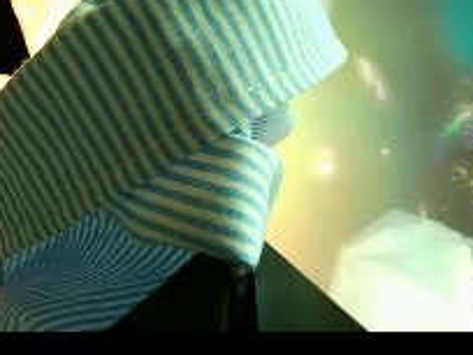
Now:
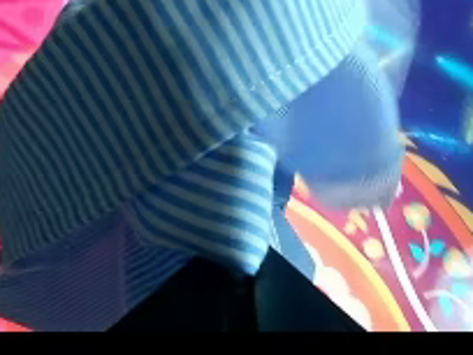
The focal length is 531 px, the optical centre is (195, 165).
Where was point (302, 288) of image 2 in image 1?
on the gripper
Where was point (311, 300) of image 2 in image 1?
on the gripper
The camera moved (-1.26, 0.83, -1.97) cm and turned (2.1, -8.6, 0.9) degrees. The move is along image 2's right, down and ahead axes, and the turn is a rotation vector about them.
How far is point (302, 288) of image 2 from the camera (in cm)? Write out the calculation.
Same point in image 1: it moves with the camera, so can't triangulate
Depth ≈ 12.4 cm
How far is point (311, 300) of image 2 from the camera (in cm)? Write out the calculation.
Same point in image 1: it moves with the camera, so can't triangulate
Depth ≈ 11.7 cm
